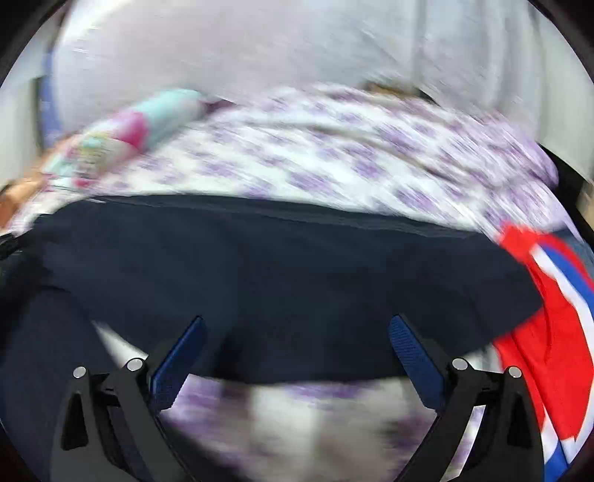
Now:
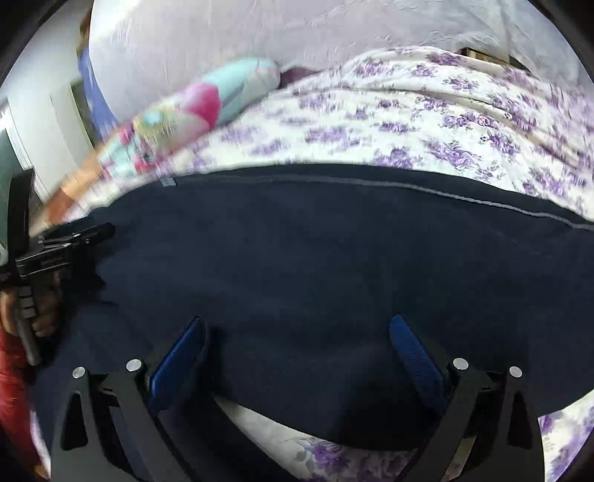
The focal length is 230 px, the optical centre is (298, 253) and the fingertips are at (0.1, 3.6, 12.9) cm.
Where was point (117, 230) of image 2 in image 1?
[62, 237]
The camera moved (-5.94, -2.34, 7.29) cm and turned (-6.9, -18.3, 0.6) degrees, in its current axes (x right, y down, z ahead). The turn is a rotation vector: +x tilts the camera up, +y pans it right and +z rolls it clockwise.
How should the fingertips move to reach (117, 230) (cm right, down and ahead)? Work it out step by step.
In image 1: (62, 237)
Lens distortion: too large to triangulate
Depth by eye ~ 20.3 cm
Right of the camera ~ -20.8 cm
Down from the camera ~ -2.7 cm
From the fingertips = (right, down, depth) - fingertips = (-20.8, -2.7, 20.3) - (0.1, 3.6, 12.9) = (-20.9, -6.3, 7.4) cm
Between the fingers? no
